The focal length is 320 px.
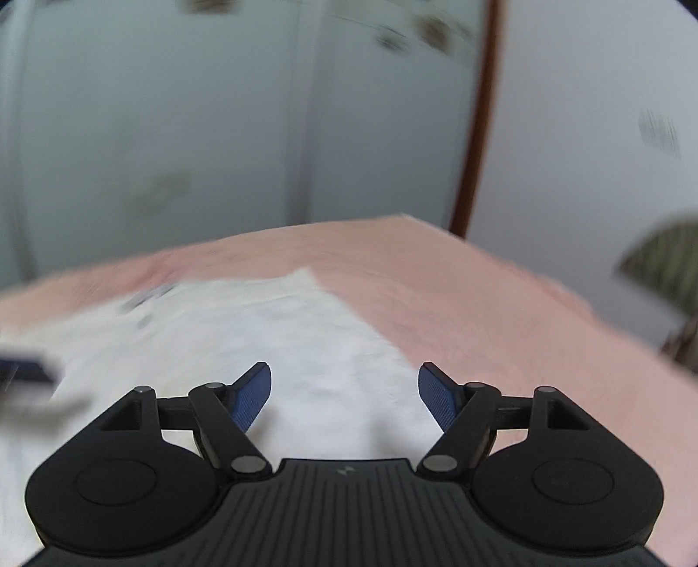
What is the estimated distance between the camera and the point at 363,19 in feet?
2.458

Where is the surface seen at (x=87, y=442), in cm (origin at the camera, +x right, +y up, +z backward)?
(-5.8, -3.4, -5.0)

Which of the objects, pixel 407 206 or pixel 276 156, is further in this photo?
pixel 407 206

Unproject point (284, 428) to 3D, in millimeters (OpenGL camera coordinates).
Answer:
(-46, -104, -228)

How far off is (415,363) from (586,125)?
1.179 metres

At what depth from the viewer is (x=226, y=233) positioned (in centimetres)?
86.7

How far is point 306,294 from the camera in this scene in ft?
1.310

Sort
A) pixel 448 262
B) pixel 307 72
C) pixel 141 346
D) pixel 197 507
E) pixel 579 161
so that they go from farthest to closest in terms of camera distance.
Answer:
pixel 579 161 > pixel 307 72 > pixel 448 262 > pixel 141 346 > pixel 197 507

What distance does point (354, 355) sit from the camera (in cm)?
31.6

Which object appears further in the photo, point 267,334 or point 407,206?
point 407,206

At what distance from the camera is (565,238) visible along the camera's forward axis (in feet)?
3.376

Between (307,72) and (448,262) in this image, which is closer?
(448,262)

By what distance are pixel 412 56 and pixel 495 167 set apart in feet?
1.937

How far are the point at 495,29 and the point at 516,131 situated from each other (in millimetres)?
527

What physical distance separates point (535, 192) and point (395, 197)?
22.65 inches

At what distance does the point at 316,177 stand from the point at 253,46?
1.440 feet

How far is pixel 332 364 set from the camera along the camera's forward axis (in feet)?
0.989

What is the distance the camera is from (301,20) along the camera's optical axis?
0.664 m

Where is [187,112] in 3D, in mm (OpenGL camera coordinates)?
(-385, 437, -647)

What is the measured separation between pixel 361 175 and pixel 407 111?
0.301 metres

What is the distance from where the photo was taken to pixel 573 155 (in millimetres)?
918

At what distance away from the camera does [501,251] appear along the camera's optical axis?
1.298 metres

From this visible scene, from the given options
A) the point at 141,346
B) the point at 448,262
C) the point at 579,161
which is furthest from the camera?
the point at 579,161
